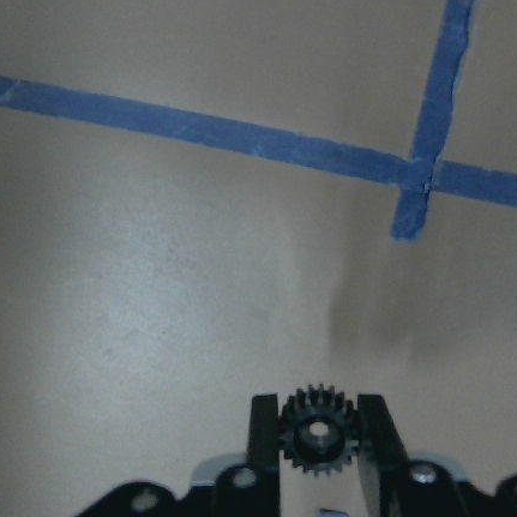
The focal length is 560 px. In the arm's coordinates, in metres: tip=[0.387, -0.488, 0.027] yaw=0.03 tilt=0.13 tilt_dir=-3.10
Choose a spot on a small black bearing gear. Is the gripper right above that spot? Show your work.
Small black bearing gear: at (317, 421)
Spot straight below the gripper: (317, 429)
Offset right in the picture ≈ 0.000 m
Offset up in the picture ≈ 0.006 m
Picture right, in the arm's axes = (cos(yaw), sin(yaw)) = (cos(0.03), sin(0.03)) = (1.000, 0.030)
Picture up, in the arm's axes = (-sin(yaw), cos(yaw)) = (-0.030, 1.000)
Move = offset right × picture right + offset up × picture up = 0.000 × (1.000, 0.030) + 0.006 × (-0.030, 1.000) = (0.000, 0.006) m
Goal = tip + move = (0.387, -0.488) + (0.000, 0.006) = (0.387, -0.482) m
Distance to move = √(0.000² + 0.006²) = 0.006 m
Lined up (within 0.02 m)? 0.006 < 0.02, so yes
